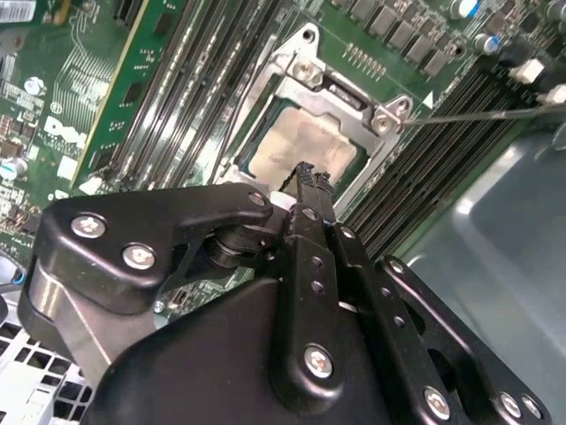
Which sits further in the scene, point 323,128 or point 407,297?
point 323,128

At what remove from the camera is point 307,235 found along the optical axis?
108 millimetres

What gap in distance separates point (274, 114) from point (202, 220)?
3.40 inches

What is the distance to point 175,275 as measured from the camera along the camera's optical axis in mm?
96

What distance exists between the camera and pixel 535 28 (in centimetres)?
15.4

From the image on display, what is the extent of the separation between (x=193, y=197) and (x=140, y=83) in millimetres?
76

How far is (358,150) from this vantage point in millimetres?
175

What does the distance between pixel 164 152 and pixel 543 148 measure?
0.185 metres

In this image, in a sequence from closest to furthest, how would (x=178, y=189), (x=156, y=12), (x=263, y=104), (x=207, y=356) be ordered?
(x=207, y=356), (x=178, y=189), (x=156, y=12), (x=263, y=104)

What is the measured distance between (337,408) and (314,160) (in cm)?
12.6

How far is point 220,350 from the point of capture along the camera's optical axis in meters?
0.063

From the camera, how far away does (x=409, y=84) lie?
163 mm

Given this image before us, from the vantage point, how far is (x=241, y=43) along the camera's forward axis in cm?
15.0

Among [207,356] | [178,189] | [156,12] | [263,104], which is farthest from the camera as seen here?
[263,104]

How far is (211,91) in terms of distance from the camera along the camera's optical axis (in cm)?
15.9

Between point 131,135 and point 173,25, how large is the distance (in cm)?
5.4

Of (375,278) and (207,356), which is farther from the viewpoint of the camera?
(375,278)

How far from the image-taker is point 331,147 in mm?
170

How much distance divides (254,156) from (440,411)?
0.131 metres

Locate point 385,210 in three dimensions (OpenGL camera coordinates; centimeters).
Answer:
(5.8, 0.0, -19.6)

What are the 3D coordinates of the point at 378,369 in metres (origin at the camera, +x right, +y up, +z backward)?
(0.021, -0.034, -0.075)

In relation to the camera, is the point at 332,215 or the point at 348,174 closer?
the point at 332,215

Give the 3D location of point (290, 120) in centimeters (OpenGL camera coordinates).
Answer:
(0.4, 4.2, -16.3)
